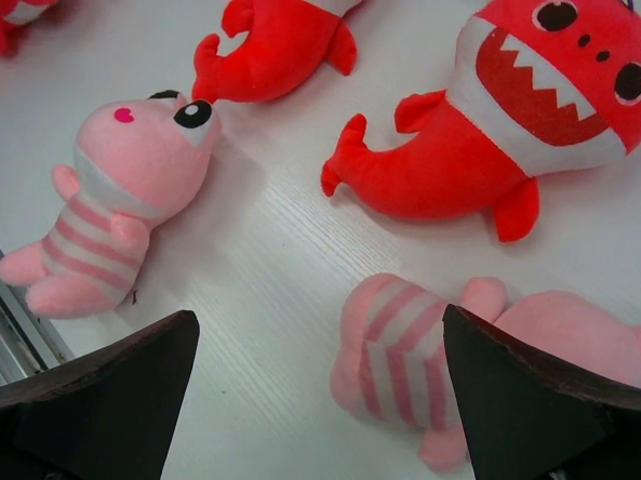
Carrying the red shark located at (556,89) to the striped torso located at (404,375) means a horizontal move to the left in the frame.
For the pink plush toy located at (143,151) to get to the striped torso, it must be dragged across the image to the right.
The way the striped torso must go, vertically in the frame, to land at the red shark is up.
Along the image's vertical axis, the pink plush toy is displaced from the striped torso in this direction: up.
